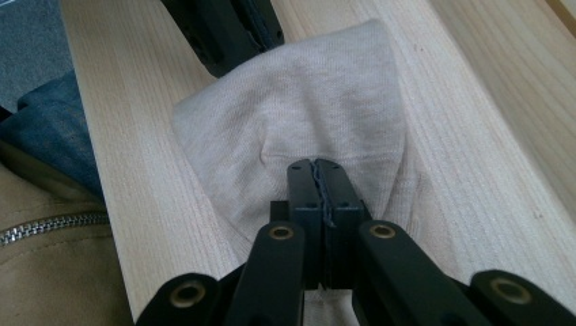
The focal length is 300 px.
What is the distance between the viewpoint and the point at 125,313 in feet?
0.508

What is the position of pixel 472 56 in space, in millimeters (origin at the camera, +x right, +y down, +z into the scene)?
(80, -46, 128)

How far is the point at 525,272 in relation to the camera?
0.351 ft

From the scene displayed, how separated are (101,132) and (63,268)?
7.8 centimetres

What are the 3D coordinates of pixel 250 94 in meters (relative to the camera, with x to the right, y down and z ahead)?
(-0.013, -0.025, 0.107)

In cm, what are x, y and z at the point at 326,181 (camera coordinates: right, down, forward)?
(1.0, 0.5, 7.7)

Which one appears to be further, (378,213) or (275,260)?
(378,213)

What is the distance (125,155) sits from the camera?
0.132 m

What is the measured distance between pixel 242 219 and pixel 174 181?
1.56 inches

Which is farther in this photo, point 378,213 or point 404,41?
point 404,41

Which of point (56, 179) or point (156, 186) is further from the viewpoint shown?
point (56, 179)

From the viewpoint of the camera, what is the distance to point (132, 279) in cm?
11.9

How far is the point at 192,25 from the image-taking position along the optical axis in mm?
95

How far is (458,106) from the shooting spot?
123mm

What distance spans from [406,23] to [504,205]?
0.088 metres

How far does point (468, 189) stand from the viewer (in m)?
0.115

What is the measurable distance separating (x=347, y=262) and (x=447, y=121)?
0.284ft

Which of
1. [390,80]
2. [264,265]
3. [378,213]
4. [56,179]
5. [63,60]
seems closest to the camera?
[264,265]

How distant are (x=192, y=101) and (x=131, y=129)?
3.6 cm

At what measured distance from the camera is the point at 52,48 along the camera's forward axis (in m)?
0.937

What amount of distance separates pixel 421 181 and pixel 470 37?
70 millimetres

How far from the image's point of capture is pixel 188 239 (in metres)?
0.121

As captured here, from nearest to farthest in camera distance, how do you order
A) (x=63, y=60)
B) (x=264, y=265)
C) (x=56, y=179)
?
(x=264, y=265), (x=56, y=179), (x=63, y=60)
